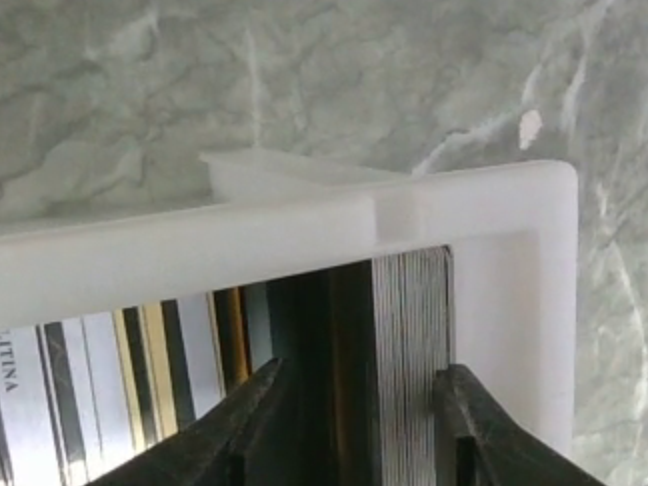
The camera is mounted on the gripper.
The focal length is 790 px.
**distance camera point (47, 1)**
0.163 metres

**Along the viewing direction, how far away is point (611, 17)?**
0.223 metres

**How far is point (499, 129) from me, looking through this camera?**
0.213 metres

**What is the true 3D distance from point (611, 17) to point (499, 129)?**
0.050 metres

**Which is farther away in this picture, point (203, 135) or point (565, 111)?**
point (565, 111)

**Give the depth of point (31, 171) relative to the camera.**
0.167 metres

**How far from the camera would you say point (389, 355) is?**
0.138 metres

